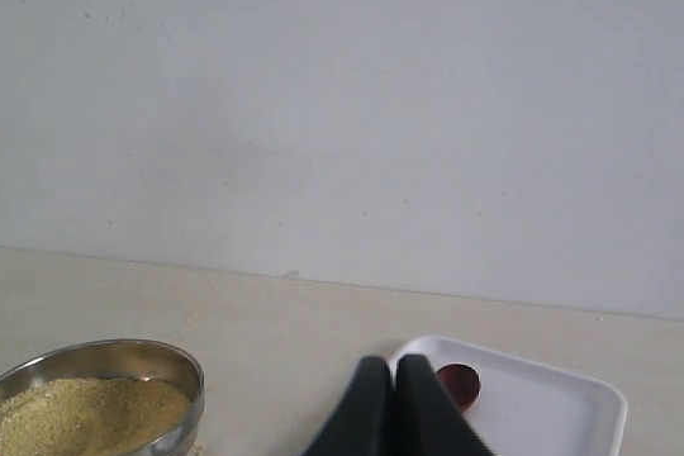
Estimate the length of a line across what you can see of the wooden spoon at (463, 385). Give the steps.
Physical size ≈ 3.7 cm
Edge pixels: (450, 364), (474, 401)
Size in the image = √((474 − 450)² + (401 − 364)²) = 44 px
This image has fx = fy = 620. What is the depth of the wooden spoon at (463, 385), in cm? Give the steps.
Distance from the camera = focal length × physical size ÷ size in the image = 620 × 3.7 ÷ 44 = 52.1 cm
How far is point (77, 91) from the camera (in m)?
0.69
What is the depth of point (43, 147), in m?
0.72
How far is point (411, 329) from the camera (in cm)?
62.4
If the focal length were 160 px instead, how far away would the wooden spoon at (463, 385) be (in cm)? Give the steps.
Distance from the camera = focal length × physical size ÷ size in the image = 160 × 3.7 ÷ 44 = 13.5 cm
